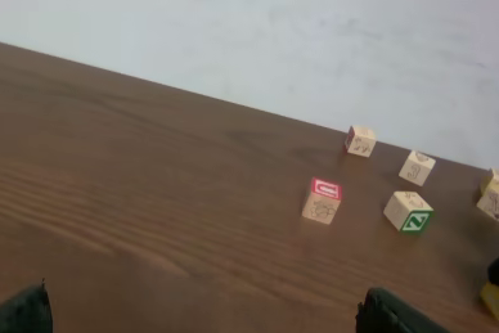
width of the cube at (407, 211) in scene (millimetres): 47
